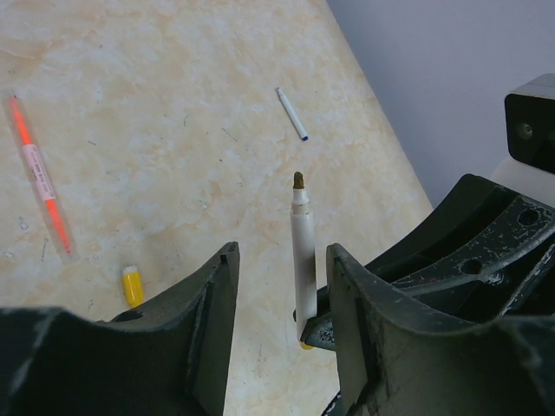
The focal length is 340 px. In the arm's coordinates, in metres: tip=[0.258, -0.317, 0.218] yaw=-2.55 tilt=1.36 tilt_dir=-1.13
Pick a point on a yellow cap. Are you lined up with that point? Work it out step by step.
Yellow cap: at (132, 282)
Where the gripper would land, going straight down: (284, 252)
Gap right in the image: about -0.025 m
Gap up in the image: about 0.019 m (as if seen from straight overhead; perspective puts the point's pixel below the landing spot)
Image right, in the arm's axes = (cos(yaw), sin(yaw)) = (cos(-2.55), sin(-2.55)) = (-0.830, -0.558)
Image up, in the arm's axes = (-sin(yaw), cos(yaw)) = (0.558, -0.830)
Move = gap right * image right + gap up * image up = -0.025 * (-0.830, -0.558) + 0.019 * (0.558, -0.830) = (0.031, -0.002) m
Goal = tip + move = (0.258, -0.317) + (0.031, -0.002) = (0.289, -0.319) m
Length of the move = sqrt(0.031^2 + (-0.002)^2) = 0.031 m
Lined up (within 0.02 m)? 0.031 >= 0.02, so no
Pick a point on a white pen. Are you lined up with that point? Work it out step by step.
White pen: at (301, 212)
Where the gripper would land, going straight down: (284, 252)
Gap right in the image: about -0.008 m (as if seen from straight overhead; perspective puts the point's pixel right of the landing spot)
Gap up in the image: about 0.008 m
Image right, in the arm's axes = (cos(yaw), sin(yaw)) = (cos(-2.55), sin(-2.55)) = (-0.830, -0.558)
Image up, in the arm's axes = (-sin(yaw), cos(yaw)) = (0.558, -0.830)
Move = gap right * image right + gap up * image up = -0.008 * (-0.830, -0.558) + 0.008 * (0.558, -0.830) = (0.011, -0.002) m
Goal = tip + move = (0.258, -0.317) + (0.011, -0.002) = (0.269, -0.319) m
Length of the move = sqrt(0.011^2 + (-0.002)^2) = 0.011 m
Lined up (within 0.02 m)? 0.011 < 0.02, so yes
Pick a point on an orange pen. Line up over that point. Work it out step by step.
Orange pen: at (31, 153)
Where the gripper would land, going straight down: (284, 252)
Gap right in the image: about -0.120 m
Gap up in the image: about 0.108 m
Image right, in the arm's axes = (cos(yaw), sin(yaw)) = (cos(-2.55), sin(-2.55)) = (-0.830, -0.558)
Image up, in the arm's axes = (-sin(yaw), cos(yaw)) = (0.558, -0.830)
Move = gap right * image right + gap up * image up = -0.120 * (-0.830, -0.558) + 0.108 * (0.558, -0.830) = (0.160, -0.023) m
Goal = tip + move = (0.258, -0.317) + (0.160, -0.023) = (0.418, -0.340) m
Length of the move = sqrt(0.160^2 + (-0.023)^2) = 0.162 m
Lined up before moving (within 0.02 m)? 0.162 >= 0.02, so no
